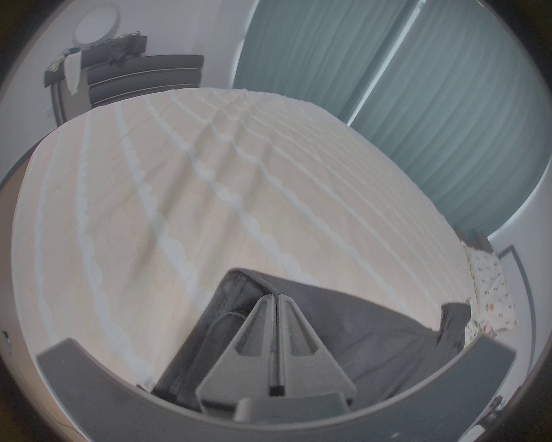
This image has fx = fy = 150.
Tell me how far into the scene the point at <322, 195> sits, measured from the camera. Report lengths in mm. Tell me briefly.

The range from the camera to the point at <322, 195> is 226 mm.

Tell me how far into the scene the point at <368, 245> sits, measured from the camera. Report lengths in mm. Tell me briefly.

The range from the camera to the point at <368, 245> is 199 mm.

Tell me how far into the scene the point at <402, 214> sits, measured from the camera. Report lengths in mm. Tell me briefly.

The range from the camera to the point at <402, 214> is 329 mm.

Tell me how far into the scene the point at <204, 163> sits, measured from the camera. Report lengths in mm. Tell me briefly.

The range from the camera to the point at <204, 163> is 176 mm.

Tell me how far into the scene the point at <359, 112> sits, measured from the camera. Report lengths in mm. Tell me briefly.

The range from the camera to the point at <359, 112> is 1004 mm.

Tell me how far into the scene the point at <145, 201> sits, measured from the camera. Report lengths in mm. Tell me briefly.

The range from the camera to the point at <145, 201> is 121 mm.

